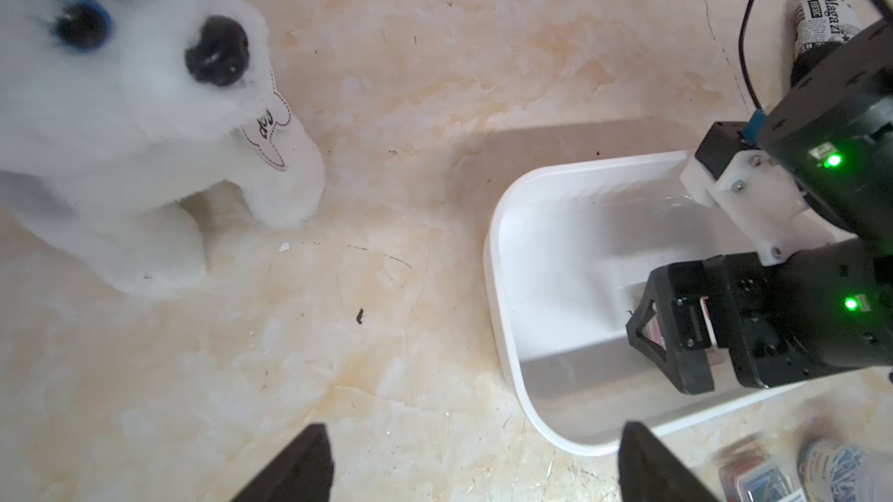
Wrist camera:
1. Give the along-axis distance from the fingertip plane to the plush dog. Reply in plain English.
Roughly 4.6 centimeters.
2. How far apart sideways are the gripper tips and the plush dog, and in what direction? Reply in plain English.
10.1 centimeters to the left or so.
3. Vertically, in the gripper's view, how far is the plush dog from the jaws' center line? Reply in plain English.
It's 7.0 centimeters up.
